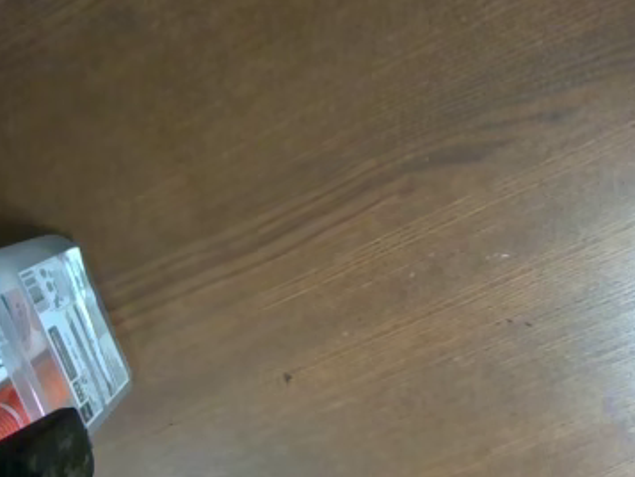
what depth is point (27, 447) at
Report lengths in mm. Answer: 82 mm.
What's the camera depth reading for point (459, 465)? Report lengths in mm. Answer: 370 mm.
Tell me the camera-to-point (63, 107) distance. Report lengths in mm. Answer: 351 mm.
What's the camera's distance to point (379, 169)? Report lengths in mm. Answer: 333 mm.
